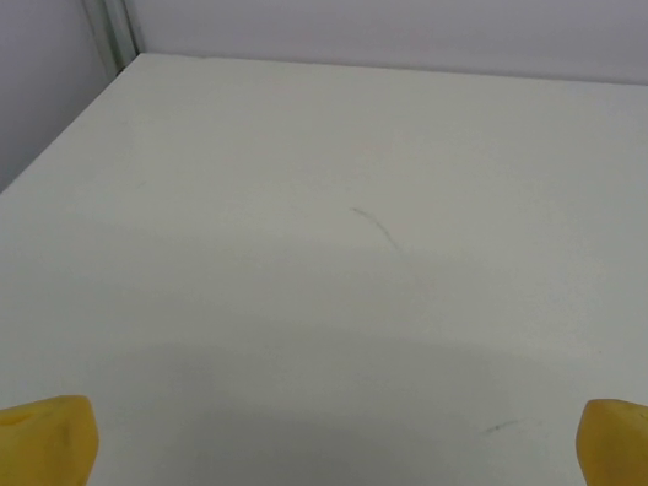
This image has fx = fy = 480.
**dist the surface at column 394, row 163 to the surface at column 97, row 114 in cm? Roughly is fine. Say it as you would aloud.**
Twenty-three centimetres.

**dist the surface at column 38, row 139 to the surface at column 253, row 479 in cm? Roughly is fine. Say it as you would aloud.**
Thirty-five centimetres.

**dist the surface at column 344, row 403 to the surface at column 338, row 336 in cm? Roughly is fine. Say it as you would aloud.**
Three centimetres.

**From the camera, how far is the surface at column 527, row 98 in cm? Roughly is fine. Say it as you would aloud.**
Thirty-eight centimetres.

